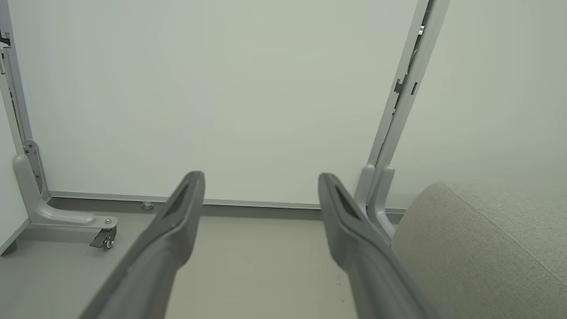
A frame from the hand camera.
depth of the spot at pixel <149, 47>
(Unit: mm) Number only.
687
Which is nearer in depth, the spot at pixel <155, 149> or the spot at pixel <23, 294>?
spot at pixel <23, 294>
Taking depth into account, what's the distance between the spot at pixel <388, 0> and the spot at pixel <149, 47>, in mm? Number only.
603
What depth would a depth sensor at the camera report for the spot at pixel <36, 206>, in mm? Number only.
647
Looking at this photo, what's the depth of the spot at pixel <388, 0>, in mm? Number only.
760
What's the distance from my viewpoint to the spot at pixel <298, 288>, in mm? Number only.
739
